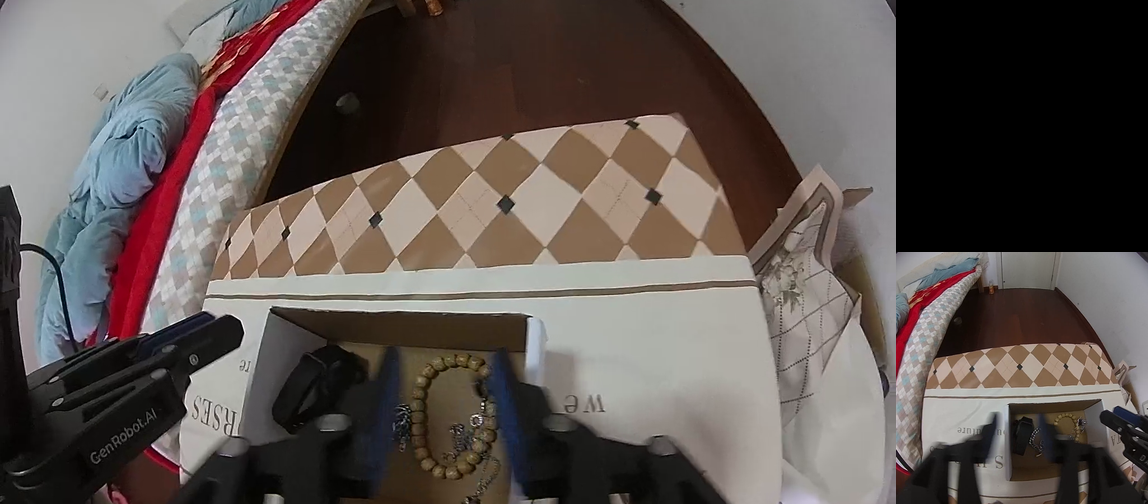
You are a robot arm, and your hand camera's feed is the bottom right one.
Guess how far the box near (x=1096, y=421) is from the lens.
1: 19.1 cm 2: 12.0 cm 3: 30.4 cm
1
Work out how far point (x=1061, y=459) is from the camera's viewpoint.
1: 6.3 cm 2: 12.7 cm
1
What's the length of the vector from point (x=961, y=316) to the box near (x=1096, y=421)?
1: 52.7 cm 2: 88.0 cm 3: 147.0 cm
3
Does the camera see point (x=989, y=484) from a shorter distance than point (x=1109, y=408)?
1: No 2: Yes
2
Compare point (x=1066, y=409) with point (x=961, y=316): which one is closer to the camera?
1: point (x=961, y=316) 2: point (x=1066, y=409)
2
